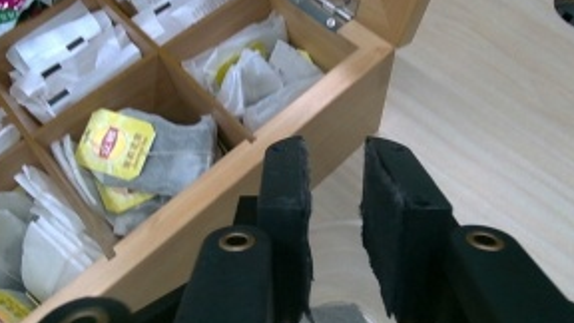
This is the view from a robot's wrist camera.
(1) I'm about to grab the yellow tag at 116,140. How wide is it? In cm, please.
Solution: 3.1 cm
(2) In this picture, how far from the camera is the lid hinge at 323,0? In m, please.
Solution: 0.221 m
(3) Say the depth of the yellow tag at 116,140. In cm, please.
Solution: 19.9 cm
